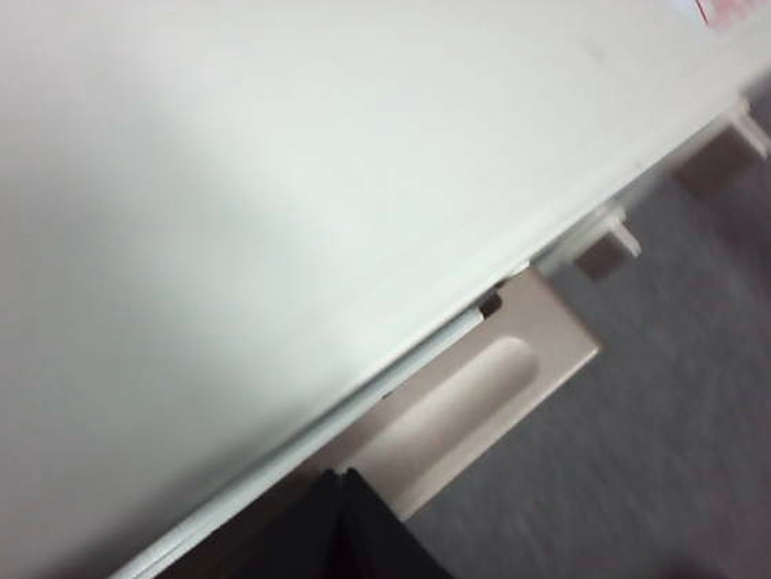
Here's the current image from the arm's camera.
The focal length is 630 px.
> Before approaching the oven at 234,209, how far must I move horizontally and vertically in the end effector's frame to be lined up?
2.2 cm to the left, 5.1 cm up
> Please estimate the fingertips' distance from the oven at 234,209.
5.9 cm
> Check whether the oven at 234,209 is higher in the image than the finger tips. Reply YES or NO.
YES
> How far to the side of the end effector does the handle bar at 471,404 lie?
2.6 cm to the right
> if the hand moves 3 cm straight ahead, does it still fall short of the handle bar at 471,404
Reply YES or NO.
NO
